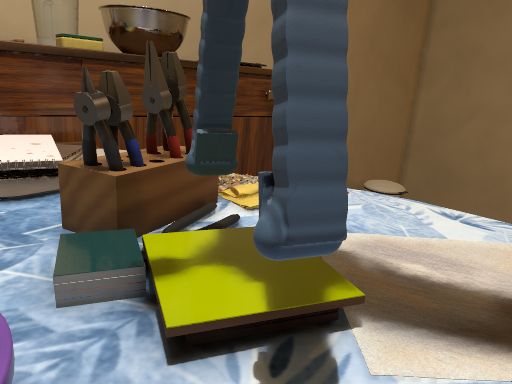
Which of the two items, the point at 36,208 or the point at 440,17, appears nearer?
the point at 36,208

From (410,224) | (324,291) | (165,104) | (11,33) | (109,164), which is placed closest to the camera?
(324,291)

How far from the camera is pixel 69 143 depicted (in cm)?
85.2

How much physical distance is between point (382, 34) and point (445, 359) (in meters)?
2.400

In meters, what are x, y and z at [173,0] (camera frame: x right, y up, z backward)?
(-0.312, 0.723, -1.445)

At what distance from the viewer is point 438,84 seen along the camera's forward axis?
2576 mm

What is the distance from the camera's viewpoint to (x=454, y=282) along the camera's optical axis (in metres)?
0.342

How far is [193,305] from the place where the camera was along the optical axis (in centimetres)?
23.5

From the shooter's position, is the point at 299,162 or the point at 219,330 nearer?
the point at 299,162

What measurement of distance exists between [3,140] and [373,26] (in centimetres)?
211.5

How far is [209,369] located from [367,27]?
7.658ft

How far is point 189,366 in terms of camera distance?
0.220 metres

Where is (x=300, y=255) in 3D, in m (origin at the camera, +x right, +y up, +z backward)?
(0.022, -0.032, -0.193)

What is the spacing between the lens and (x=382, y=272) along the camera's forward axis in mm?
350

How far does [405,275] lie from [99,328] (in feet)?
0.845

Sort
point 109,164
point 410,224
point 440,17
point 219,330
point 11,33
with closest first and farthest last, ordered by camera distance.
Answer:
1. point 219,330
2. point 109,164
3. point 410,224
4. point 11,33
5. point 440,17

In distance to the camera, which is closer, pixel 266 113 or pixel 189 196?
pixel 189 196

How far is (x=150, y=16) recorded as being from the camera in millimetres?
1020

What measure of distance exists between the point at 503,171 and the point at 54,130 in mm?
2460

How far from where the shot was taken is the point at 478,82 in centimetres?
238.8

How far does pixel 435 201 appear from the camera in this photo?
2.689m

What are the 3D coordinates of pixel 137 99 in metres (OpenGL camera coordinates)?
(-0.303, 0.237, -0.979)

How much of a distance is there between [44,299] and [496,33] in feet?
9.040
